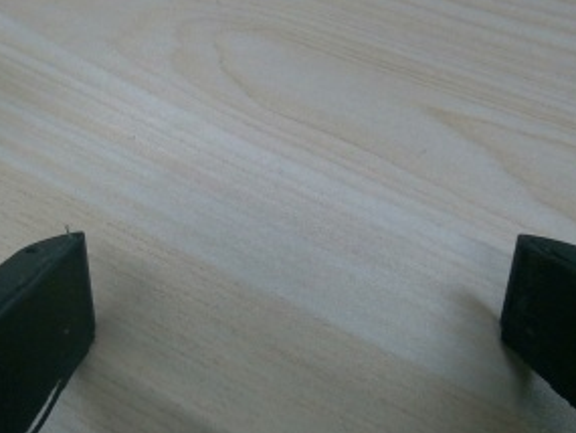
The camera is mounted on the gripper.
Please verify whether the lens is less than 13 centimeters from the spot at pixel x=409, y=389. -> Yes.
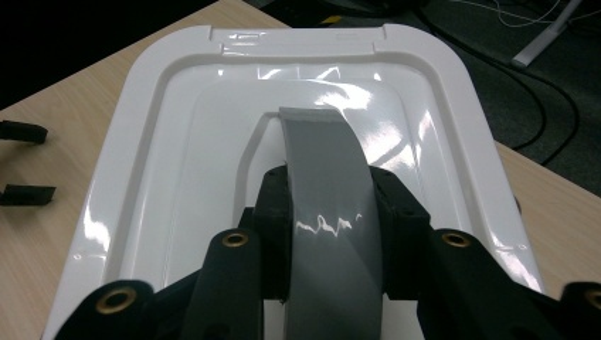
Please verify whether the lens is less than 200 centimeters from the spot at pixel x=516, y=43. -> Yes.
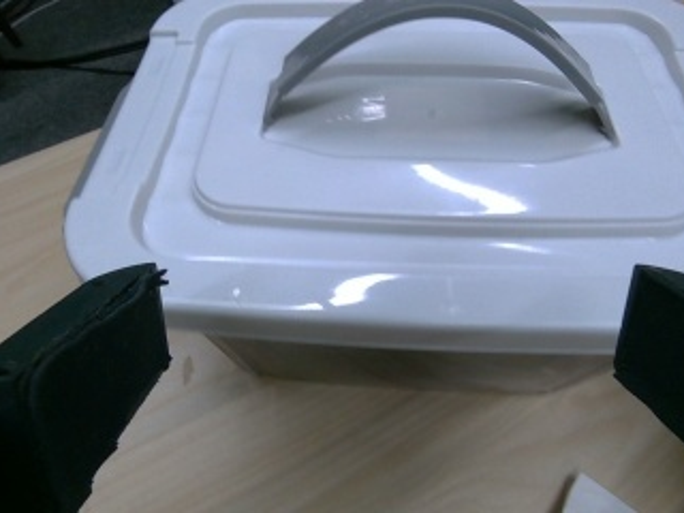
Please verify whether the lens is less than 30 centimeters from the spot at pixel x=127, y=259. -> Yes.
